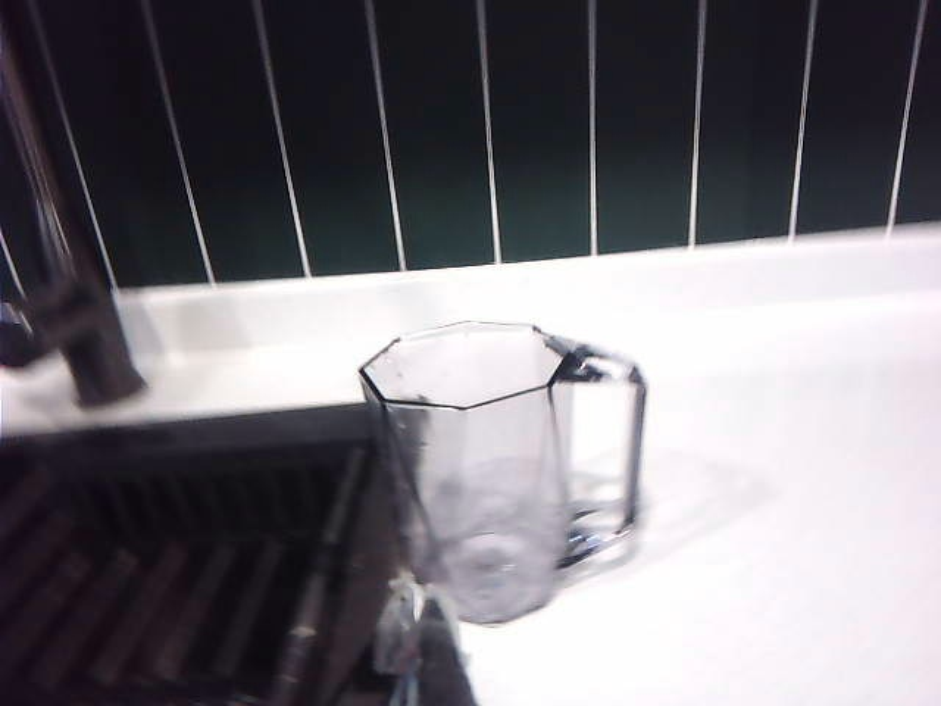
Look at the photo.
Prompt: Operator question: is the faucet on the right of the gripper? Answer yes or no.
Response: No

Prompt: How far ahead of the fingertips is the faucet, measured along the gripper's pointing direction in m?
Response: It's 0.314 metres.

